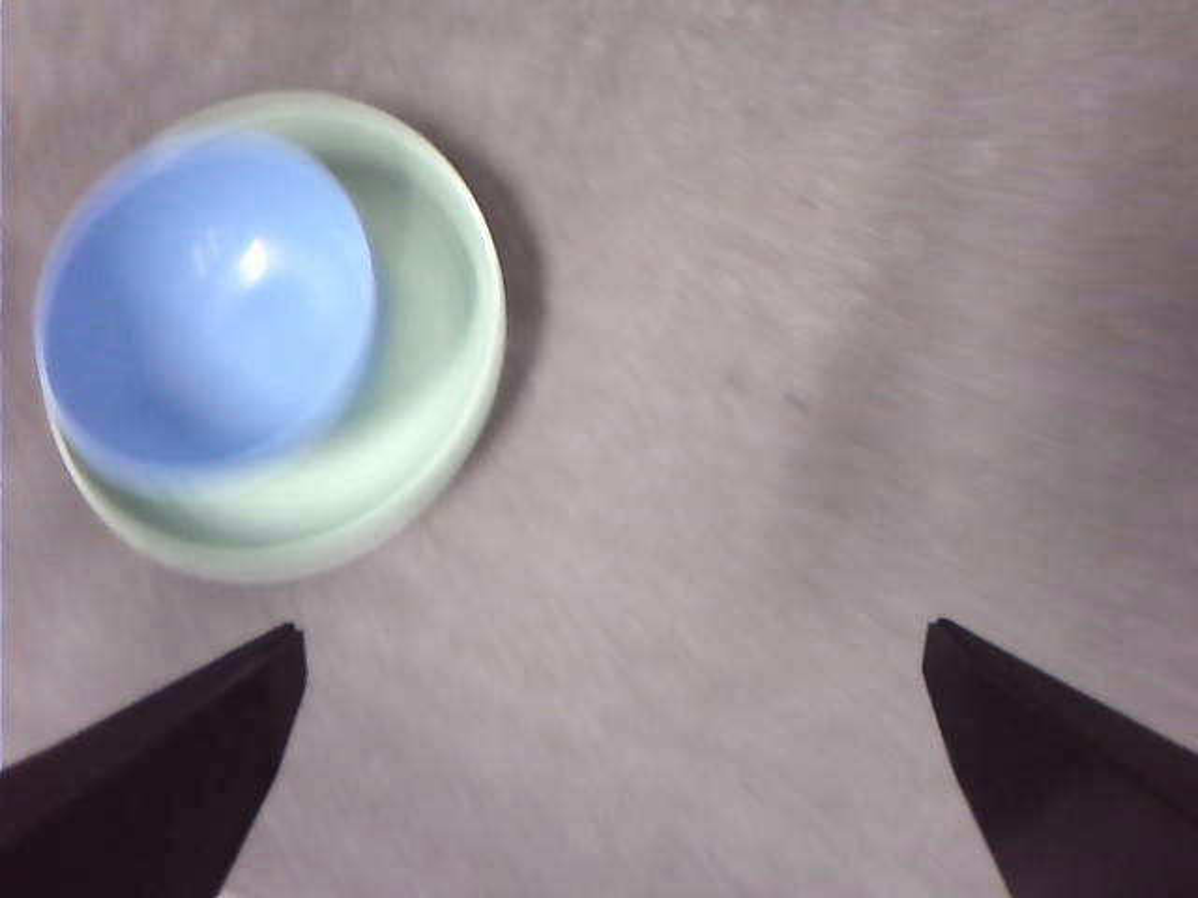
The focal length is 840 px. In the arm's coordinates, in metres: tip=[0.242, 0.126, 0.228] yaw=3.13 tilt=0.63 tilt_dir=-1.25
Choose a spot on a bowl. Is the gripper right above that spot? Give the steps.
Bowl: at (206, 302)
Where the gripper would land: (737, 643)
Offset right in the image ≈ -0.215 m
Offset up in the image ≈ 0.137 m
Image right, in the arm's axes = (cos(yaw), sin(yaw)) = (cos(3.13), sin(3.13)) = (-1.000, 0.012)
Image up, in the arm's axes = (-sin(yaw), cos(yaw)) = (-0.012, -1.000)
Move = offset right × image right + offset up × image up = -0.215 × (-1.000, 0.012) + 0.137 × (-0.012, -1.000) = (0.213, -0.140) m
Target = tip + move = (0.242, 0.126) + (0.213, -0.140) = (0.455, -0.014) m
Distance to move = √(0.213² + (-0.140)²) = 0.255 m
Lined up (within 0.02 m)? 0.255 ≥ 0.02, so no
